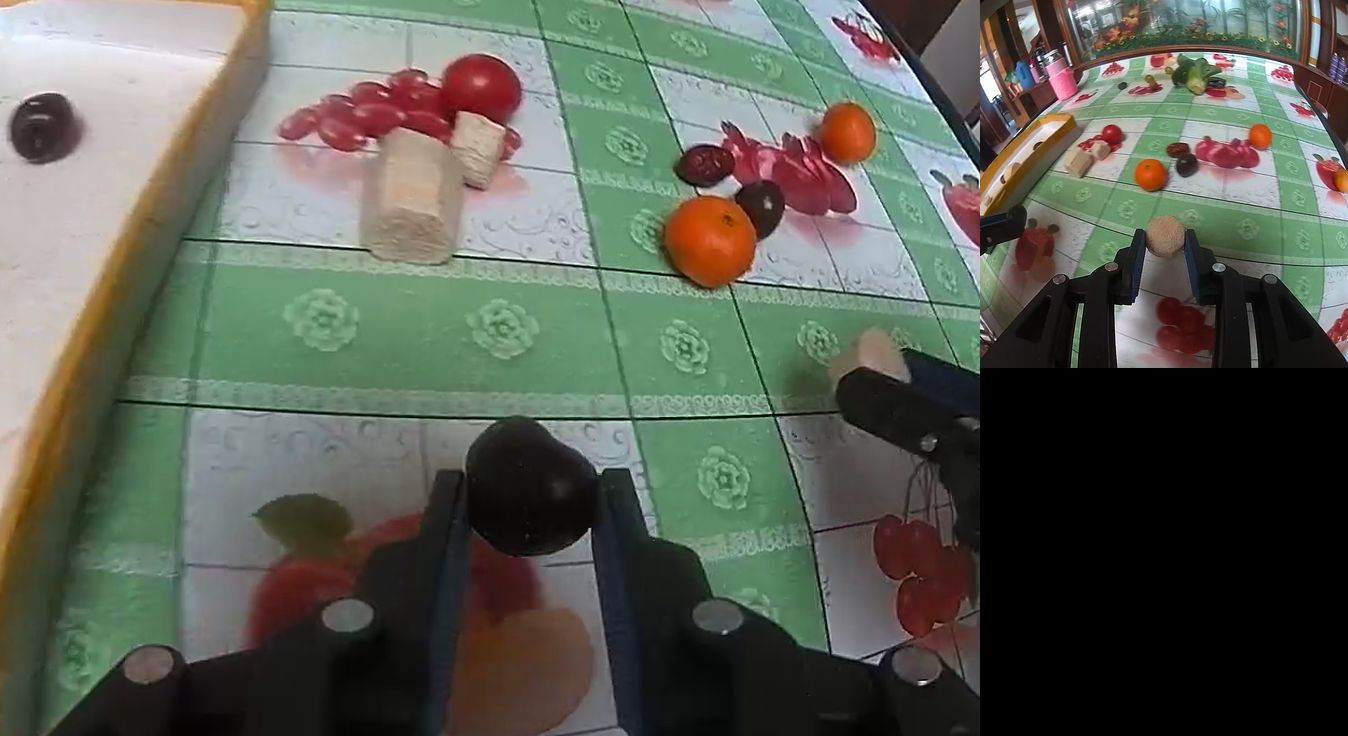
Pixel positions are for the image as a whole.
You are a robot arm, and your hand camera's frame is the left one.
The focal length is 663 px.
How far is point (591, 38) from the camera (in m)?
0.327
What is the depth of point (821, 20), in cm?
46.1
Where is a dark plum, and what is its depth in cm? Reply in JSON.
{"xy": [532, 486], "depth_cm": 11.2}
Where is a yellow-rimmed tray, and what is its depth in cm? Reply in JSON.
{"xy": [192, 138], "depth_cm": 17.0}
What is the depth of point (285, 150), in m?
0.227
